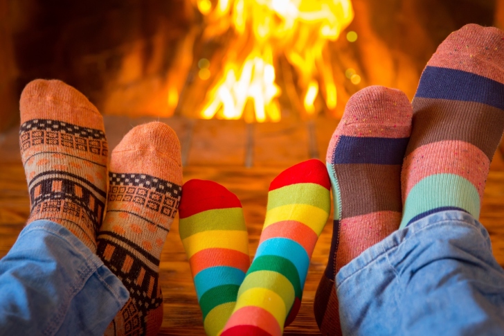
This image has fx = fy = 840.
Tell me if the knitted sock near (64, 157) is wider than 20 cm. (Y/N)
N

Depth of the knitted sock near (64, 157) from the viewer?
about 94.4 cm

